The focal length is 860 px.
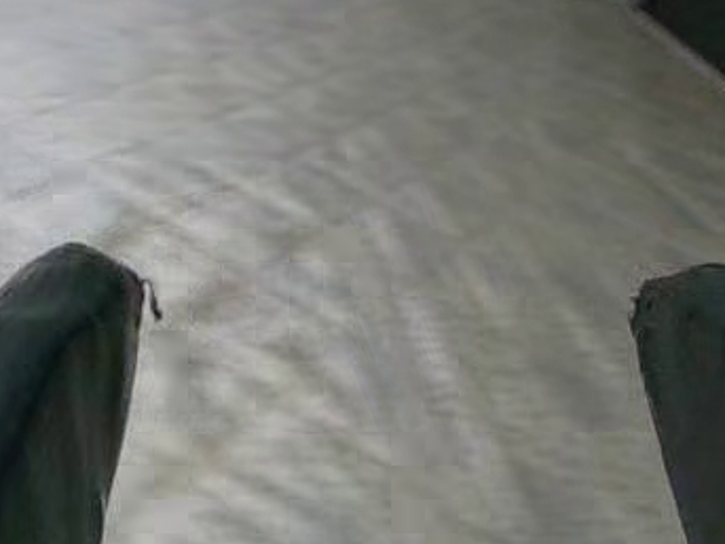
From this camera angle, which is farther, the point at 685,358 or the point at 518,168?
the point at 518,168

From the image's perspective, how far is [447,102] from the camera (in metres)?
1.030

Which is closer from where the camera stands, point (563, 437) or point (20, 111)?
point (563, 437)

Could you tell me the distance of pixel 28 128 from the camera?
76.1 centimetres

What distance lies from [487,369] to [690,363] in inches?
22.28

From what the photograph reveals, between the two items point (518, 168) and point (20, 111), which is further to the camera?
point (518, 168)

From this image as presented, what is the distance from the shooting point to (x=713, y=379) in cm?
8.7

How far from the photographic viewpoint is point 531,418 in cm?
62.1

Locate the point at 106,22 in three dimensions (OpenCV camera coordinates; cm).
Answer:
(-29.4, -28.7, 97.2)

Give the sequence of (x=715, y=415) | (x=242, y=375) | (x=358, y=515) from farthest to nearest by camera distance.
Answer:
(x=242, y=375), (x=358, y=515), (x=715, y=415)

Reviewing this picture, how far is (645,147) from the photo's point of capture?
107.8 cm

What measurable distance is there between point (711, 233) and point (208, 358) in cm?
59.7

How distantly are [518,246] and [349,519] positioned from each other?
1.226ft

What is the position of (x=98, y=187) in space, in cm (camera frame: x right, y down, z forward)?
(-22.2, -7.1, 71.2)

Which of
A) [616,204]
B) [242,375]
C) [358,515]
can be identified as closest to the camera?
[358,515]

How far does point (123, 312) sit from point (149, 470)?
1.427 ft

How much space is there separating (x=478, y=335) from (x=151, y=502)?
0.987ft

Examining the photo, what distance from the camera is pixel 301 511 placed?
50.5 centimetres

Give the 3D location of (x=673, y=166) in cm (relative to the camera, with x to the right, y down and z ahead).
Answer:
(37.3, -12.7, 105.0)

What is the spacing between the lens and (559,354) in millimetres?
690

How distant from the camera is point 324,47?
42.30 inches

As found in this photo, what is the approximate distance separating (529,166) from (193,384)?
518 mm

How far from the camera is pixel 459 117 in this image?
100.4 centimetres
